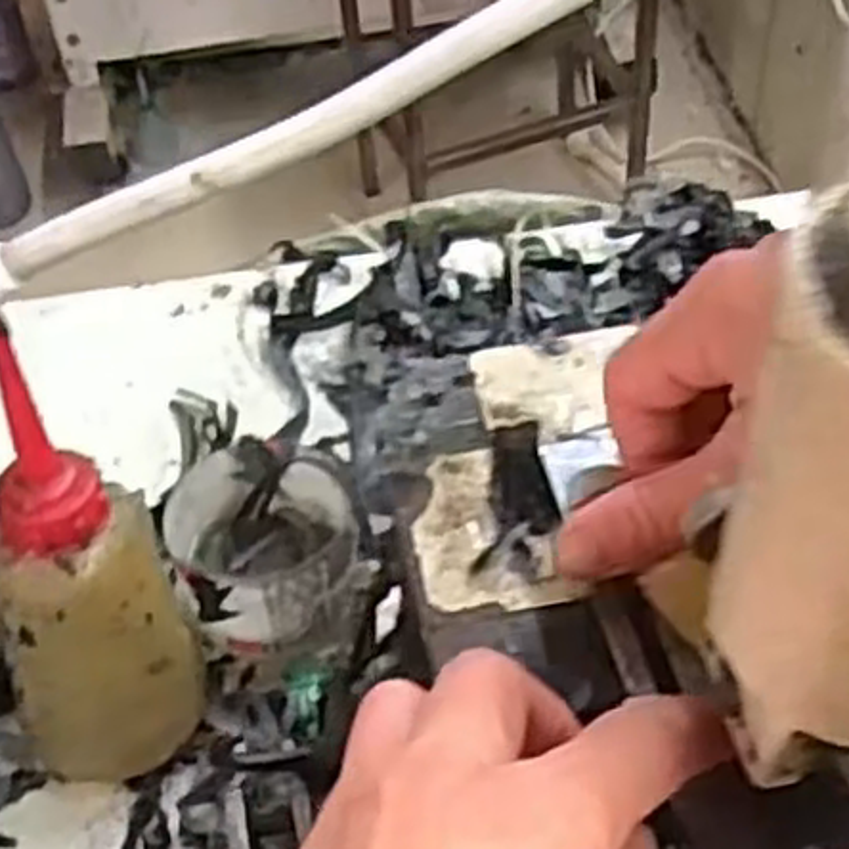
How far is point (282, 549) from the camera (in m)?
0.463
